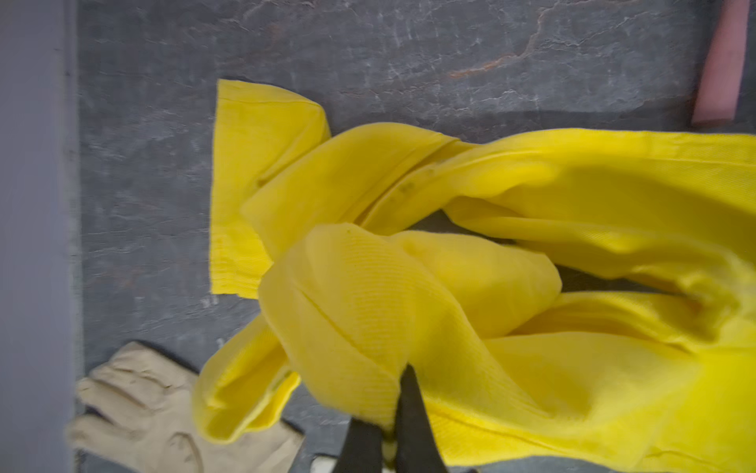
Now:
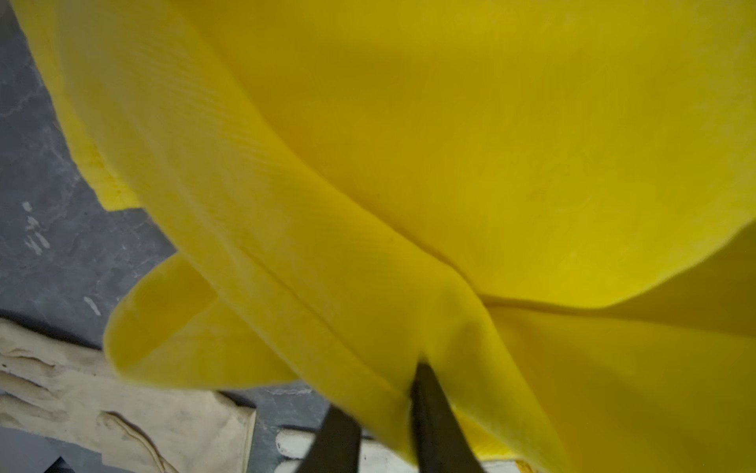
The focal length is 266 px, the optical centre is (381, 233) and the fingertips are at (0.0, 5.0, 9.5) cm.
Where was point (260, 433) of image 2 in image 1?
[298, 461]
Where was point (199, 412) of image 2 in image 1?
[260, 437]
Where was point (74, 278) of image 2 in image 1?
[220, 325]
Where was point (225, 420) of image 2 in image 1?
[280, 443]
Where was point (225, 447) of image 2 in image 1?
[267, 471]
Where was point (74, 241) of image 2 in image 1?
[236, 302]
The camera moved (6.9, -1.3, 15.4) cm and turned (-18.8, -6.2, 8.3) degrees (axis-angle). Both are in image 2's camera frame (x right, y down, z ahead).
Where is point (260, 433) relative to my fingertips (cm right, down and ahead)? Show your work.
In image 1: (298, 461)
Lens distortion: small
Without the rotation = (298, 461) rotated by (18.8, 6.2, -8.3) degrees = (362, 342)
Shift in x = 362 - 260 = 102 px
Pixels from centre = 362 - 381 = -19 px
Depth = (focal length × move right - pixels from centre × move ahead) / shift = (266 × 6.9 - (-19) × 15.4) / 102 = (1835.4 - (-292.6)) / 102 = 2128 / 102 = 20.9 cm
Right of the camera ≈ -9.5 cm
Down from the camera ≈ 14.8 cm
From the fingertips = (right, down, depth) - fingertips = (-9.5, 14.8, 20.9) - (0.0, 5.0, 9.5) = (-9.5, 9.8, 11.4) cm
Would the fingertips close on that exact spot? no
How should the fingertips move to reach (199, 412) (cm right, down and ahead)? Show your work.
In image 1: (260, 437)
Lens distortion: small
Without the rotation = (260, 437) rotated by (18.8, 6.2, -8.3) degrees = (329, 329)
Shift in x = 329 - 199 = 130 px
Pixels from centre = 329 - 381 = -52 px
Depth = (focal length × move right - pixels from centre × move ahead) / shift = (266 × 6.9 - (-52) × 15.4) / 130 = (1835.4 - (-800.8)) / 130 = 2636.2 / 130 = 20.3 cm
Right of the camera ≈ -13.9 cm
Down from the camera ≈ 12.8 cm
From the fingertips = (right, down, depth) - fingertips = (-13.9, 12.8, 20.3) - (0.0, 5.0, 9.5) = (-13.9, 7.8, 10.8) cm
Would the fingertips close on that exact spot? no
